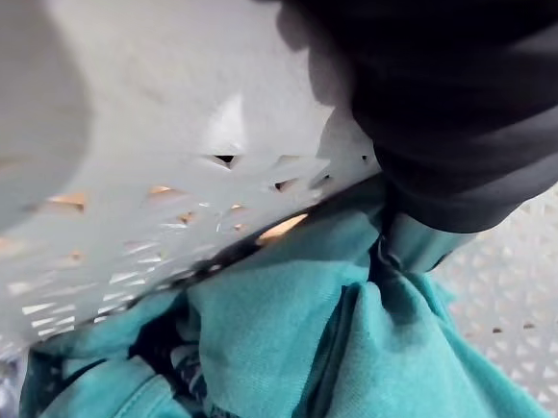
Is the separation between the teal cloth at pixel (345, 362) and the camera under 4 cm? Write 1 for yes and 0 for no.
0
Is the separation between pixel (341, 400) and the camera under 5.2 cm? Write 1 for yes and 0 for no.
0
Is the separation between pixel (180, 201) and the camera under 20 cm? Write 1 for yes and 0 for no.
1
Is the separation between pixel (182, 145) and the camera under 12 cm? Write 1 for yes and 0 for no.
1
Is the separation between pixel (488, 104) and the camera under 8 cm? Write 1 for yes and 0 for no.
1
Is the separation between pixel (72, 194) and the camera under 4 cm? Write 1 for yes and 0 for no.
0
